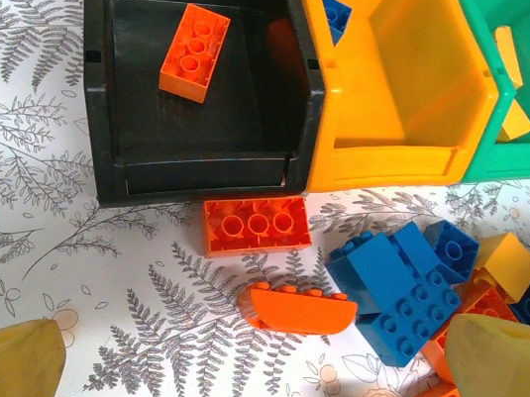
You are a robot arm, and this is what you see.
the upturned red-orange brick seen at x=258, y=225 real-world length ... 2.6 inches
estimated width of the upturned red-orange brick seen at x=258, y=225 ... 1.3 inches
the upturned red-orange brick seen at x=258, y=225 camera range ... 9.3 inches
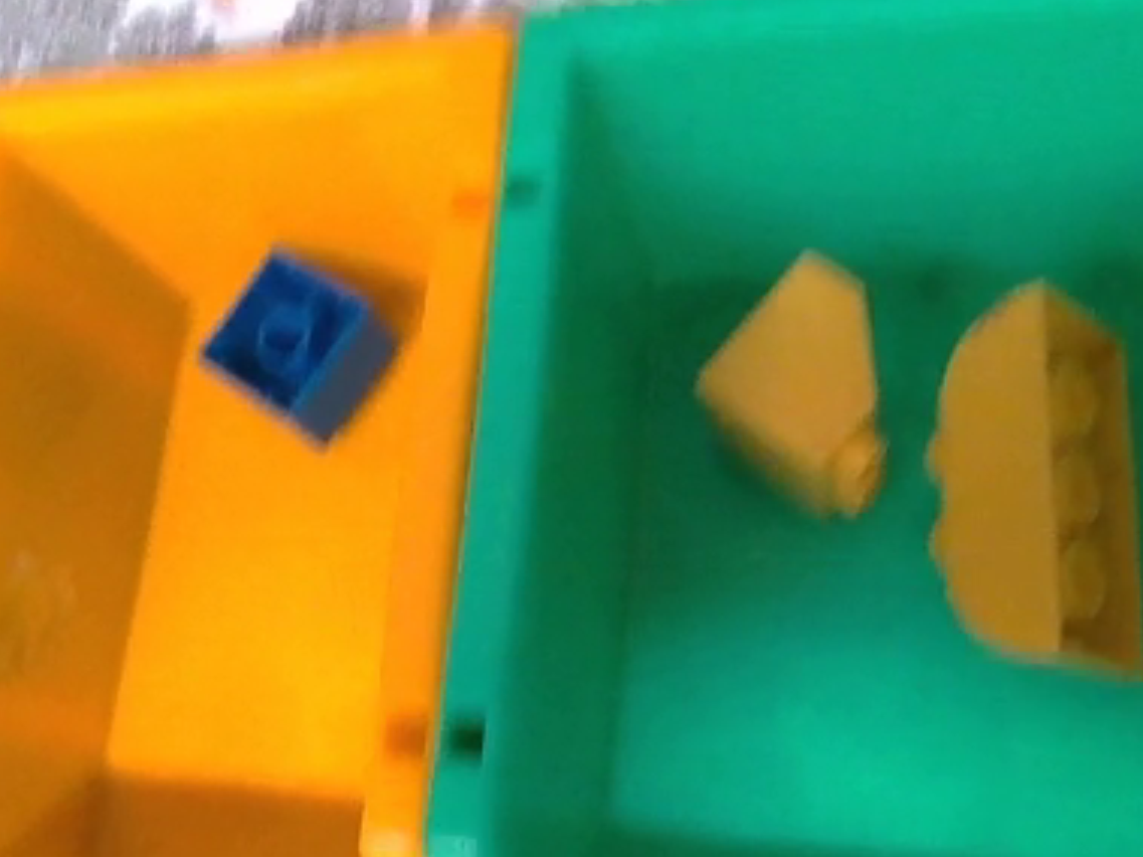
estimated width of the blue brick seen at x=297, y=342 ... 1.4 inches
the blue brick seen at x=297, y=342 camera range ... 10.6 inches
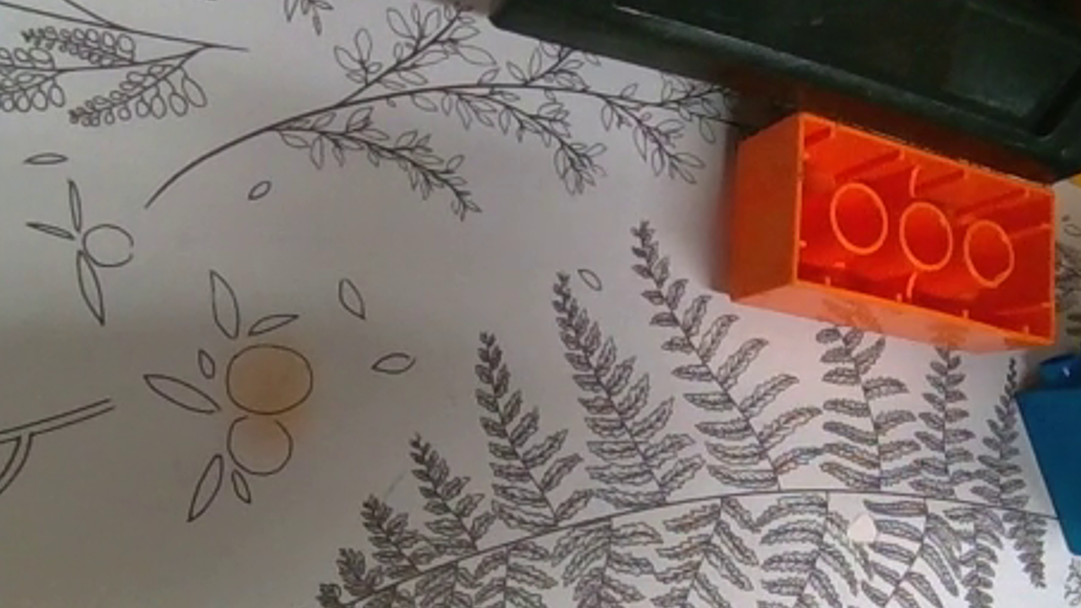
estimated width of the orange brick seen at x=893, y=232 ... 1.2 inches
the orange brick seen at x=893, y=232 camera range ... 6.7 inches
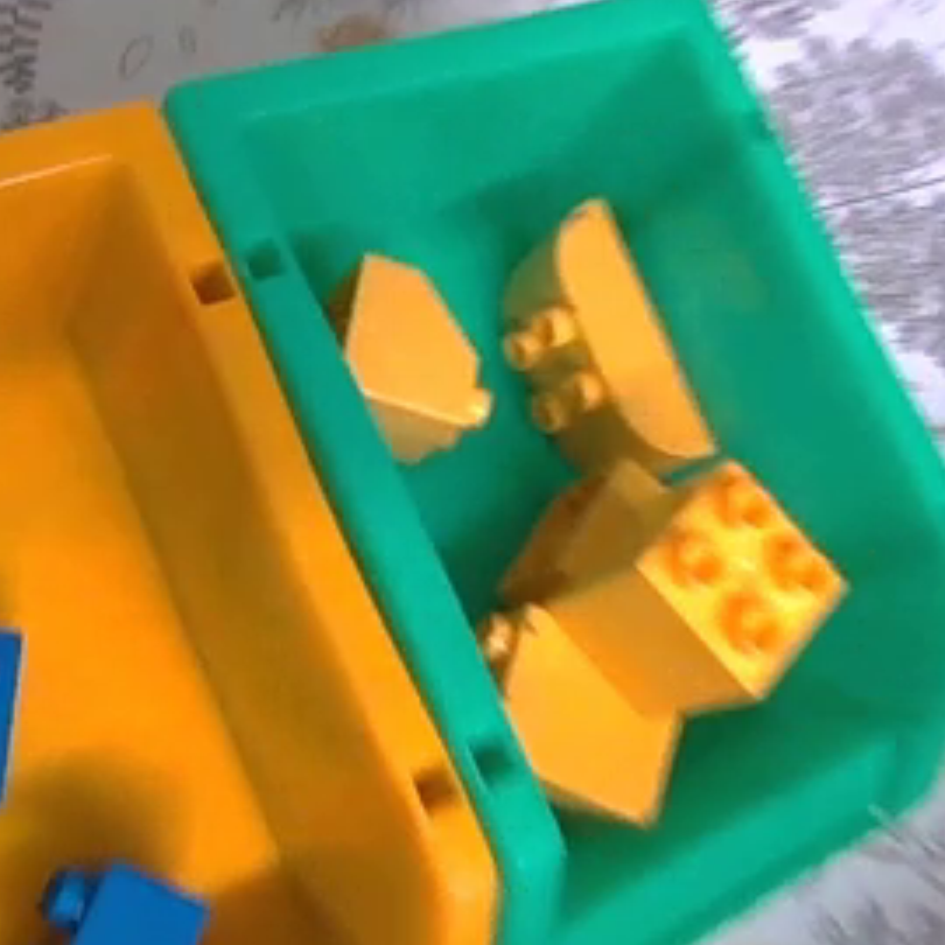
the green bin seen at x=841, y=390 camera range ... 10.7 inches
